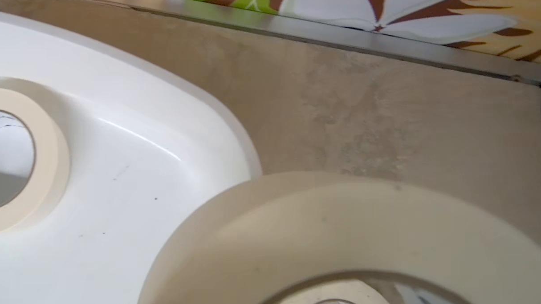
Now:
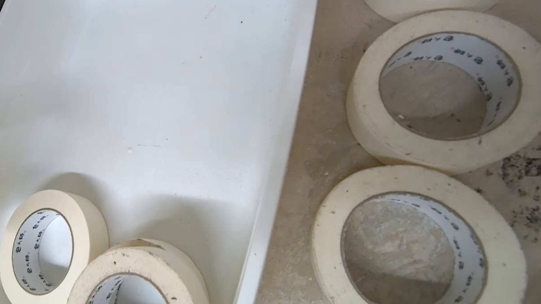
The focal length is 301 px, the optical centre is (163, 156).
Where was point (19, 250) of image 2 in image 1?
out of view
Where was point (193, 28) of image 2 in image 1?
[98, 190]
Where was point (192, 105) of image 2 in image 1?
[87, 299]
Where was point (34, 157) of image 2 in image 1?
out of view
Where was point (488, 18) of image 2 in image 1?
[375, 294]
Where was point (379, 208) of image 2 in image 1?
out of view
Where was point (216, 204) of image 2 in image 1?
out of view
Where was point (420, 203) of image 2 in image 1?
out of view
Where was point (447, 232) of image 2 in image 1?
out of view
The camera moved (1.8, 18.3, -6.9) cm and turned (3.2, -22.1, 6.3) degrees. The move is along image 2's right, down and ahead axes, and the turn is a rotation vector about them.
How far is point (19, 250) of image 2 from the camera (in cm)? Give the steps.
Same point in image 1: out of view, so can't triangulate
Depth by eye ≈ 32.9 cm
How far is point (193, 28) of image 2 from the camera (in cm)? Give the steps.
Same point in image 1: (98, 190)
Lens distortion: small, but non-square pixels can throw off triangulation
Depth by eye ≈ 34.7 cm
